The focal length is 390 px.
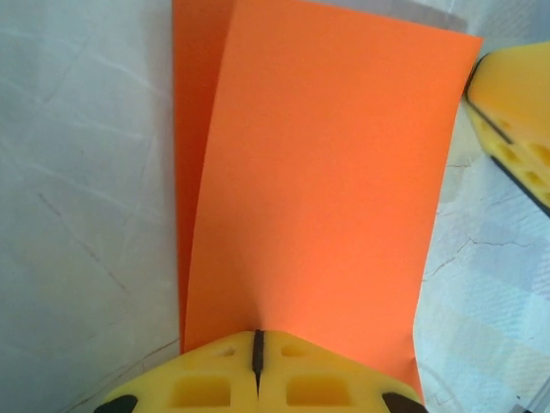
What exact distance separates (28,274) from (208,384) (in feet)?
0.12

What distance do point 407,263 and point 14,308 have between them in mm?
106

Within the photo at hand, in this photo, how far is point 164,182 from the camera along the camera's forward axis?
69 mm

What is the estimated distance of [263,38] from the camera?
71 millimetres

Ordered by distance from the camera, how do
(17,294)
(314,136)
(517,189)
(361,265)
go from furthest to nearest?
(517,189) > (361,265) > (314,136) > (17,294)

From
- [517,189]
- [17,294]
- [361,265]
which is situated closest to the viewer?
[17,294]

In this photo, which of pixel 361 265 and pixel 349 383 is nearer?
pixel 349 383

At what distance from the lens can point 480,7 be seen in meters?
0.11

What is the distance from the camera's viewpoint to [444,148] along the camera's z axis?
117 millimetres

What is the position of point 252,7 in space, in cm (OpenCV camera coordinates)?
(-0.4, -3.5, 6.8)

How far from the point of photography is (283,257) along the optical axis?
0.298 feet

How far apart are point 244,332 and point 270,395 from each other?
24mm

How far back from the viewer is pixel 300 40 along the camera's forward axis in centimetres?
7.6

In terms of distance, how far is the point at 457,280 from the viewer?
15.6 cm

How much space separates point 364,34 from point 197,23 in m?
0.04

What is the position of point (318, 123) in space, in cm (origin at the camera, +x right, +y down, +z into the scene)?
(0.9, -1.8, 8.5)

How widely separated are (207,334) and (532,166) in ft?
0.34

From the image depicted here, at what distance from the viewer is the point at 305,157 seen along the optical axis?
3.37 inches

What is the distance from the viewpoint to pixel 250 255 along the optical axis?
3.33 inches

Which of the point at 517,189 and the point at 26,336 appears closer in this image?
the point at 26,336

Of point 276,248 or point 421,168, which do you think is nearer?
point 276,248

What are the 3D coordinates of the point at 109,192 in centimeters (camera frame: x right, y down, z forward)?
(-2.8, -0.2, 6.3)

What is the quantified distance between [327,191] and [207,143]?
33mm
